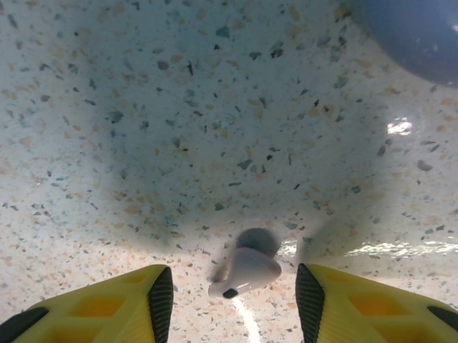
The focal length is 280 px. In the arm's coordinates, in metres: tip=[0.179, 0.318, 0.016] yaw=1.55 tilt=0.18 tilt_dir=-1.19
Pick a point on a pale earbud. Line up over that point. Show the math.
Pale earbud: at (247, 270)
Spot straight below the gripper: (234, 278)
Error right in the picture ≈ 0.004 m
Error up in the picture ≈ 0.008 m
Picture right, in the arm's axes = (cos(yaw), sin(yaw)) = (cos(1.55), sin(1.55)) = (0.021, 1.000)
Picture up, in the arm's axes = (-sin(yaw), cos(yaw)) = (-1.000, 0.021)
Move = error right × picture right + error up × picture up = 0.004 × (0.021, 1.000) + 0.008 × (-1.000, 0.021) = (-0.008, 0.004) m
New position = tip + move = (0.179, 0.318) + (-0.008, 0.004) = (0.171, 0.322) m
Distance to move = √((-0.008)² + 0.004²) = 0.009 m
Lined up already (within 0.02 m)? 0.009 < 0.02, so yes
